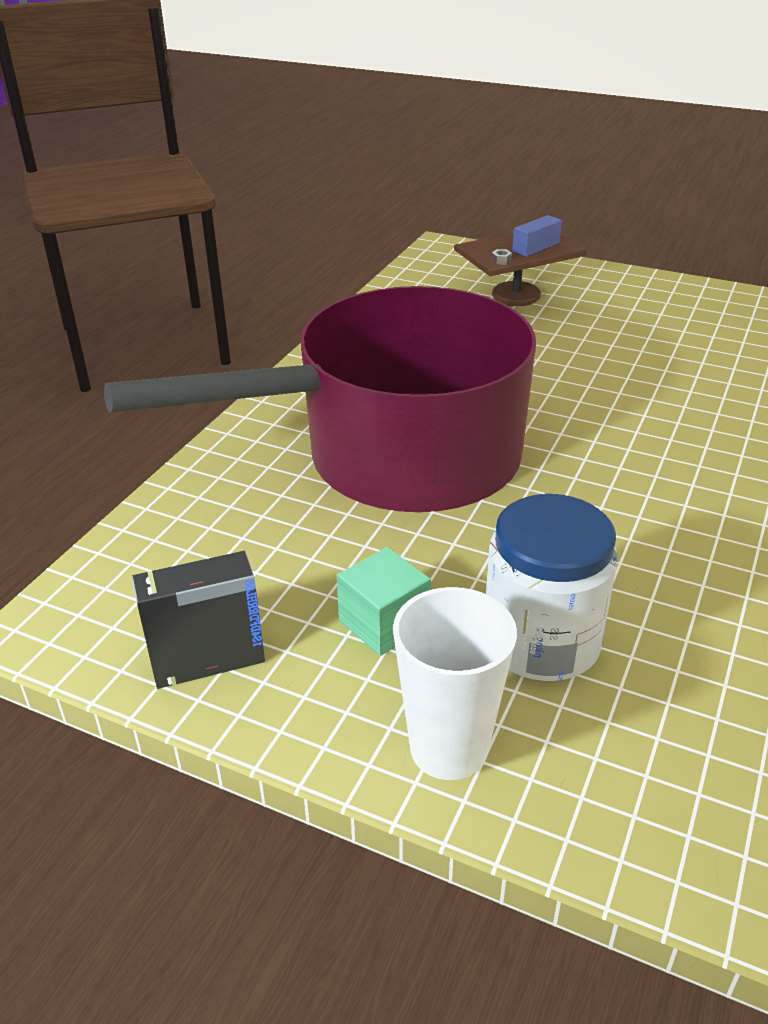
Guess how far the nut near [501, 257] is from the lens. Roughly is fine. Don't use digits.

One thousand fifty-one millimetres.

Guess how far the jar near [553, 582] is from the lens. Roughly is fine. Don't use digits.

Five hundred ninety-eight millimetres.

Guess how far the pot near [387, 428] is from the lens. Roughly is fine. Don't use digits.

Seven hundred fifty-five millimetres.

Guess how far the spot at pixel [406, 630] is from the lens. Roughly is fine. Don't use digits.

Five hundred sixty-five millimetres.

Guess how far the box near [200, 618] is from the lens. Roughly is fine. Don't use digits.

Six hundred twenty-six millimetres.

